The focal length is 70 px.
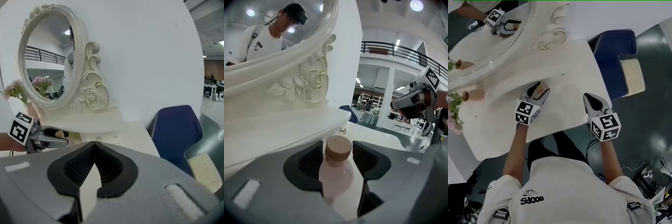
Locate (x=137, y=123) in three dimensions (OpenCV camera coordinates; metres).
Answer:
(0.140, 0.062, 0.405)

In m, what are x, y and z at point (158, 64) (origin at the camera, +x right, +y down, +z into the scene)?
(0.223, -0.208, 0.286)

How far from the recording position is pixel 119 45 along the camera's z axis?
0.774ft

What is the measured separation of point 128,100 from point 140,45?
0.250 meters

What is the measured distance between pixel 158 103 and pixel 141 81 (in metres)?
0.164

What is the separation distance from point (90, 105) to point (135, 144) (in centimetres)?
26.0

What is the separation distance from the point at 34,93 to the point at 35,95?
21 mm

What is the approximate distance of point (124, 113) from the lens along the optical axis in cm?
38.9

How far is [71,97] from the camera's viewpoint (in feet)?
1.037

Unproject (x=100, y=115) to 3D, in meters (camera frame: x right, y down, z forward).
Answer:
(-0.054, 0.016, 0.351)

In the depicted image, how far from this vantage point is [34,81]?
31.6cm

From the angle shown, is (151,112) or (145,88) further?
(151,112)

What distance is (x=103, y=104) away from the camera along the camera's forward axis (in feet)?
1.105

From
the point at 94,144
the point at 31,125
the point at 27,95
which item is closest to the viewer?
the point at 94,144

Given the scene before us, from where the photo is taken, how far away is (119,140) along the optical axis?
11.34 inches

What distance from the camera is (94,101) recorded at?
32.5cm

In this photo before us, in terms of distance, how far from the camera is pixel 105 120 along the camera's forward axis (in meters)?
0.320

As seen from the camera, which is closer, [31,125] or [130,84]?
[31,125]

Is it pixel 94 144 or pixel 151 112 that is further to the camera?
pixel 151 112

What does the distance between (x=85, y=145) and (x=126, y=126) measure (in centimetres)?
31.3

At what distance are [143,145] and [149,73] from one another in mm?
303

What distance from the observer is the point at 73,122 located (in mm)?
317

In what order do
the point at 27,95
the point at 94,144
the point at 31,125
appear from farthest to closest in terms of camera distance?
the point at 27,95 > the point at 31,125 > the point at 94,144
